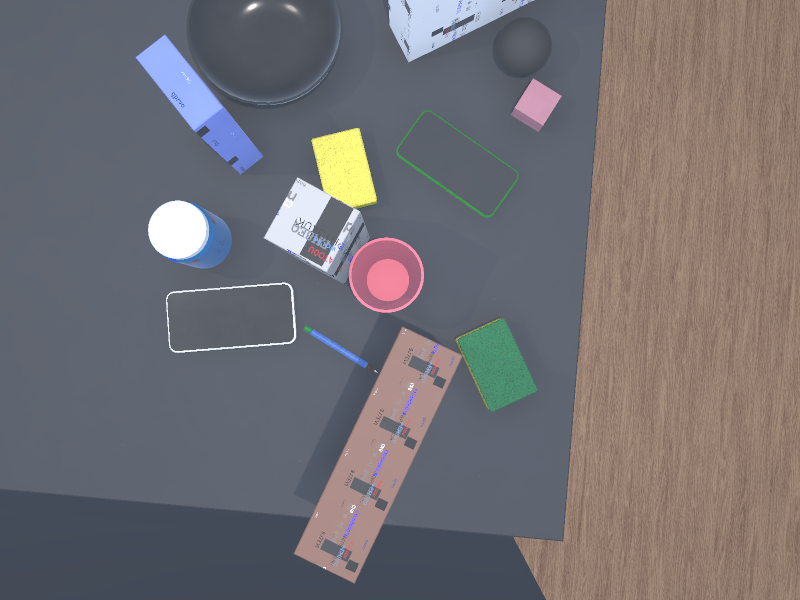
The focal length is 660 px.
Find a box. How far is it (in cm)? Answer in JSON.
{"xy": [198, 104], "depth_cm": 64.1}
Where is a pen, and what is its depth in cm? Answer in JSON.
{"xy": [338, 348], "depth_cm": 81.4}
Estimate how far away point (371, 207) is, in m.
0.828
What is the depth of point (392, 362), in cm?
54.4
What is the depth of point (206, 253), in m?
0.746
